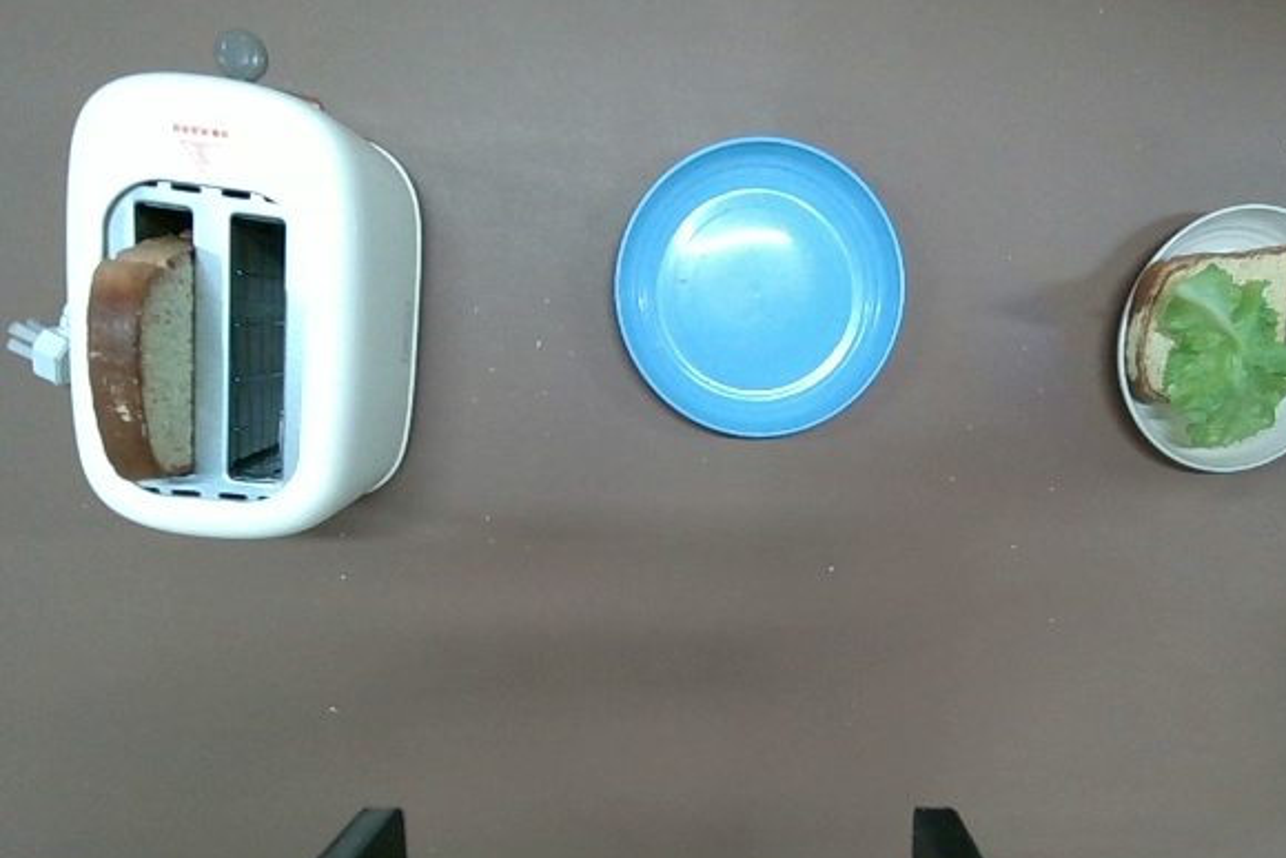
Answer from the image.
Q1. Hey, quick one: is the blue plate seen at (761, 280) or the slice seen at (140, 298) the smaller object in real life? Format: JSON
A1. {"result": "slice"}

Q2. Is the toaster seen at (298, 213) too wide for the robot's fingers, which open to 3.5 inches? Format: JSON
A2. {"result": true}

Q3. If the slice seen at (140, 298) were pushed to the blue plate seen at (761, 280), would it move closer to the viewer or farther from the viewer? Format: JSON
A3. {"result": "farther"}

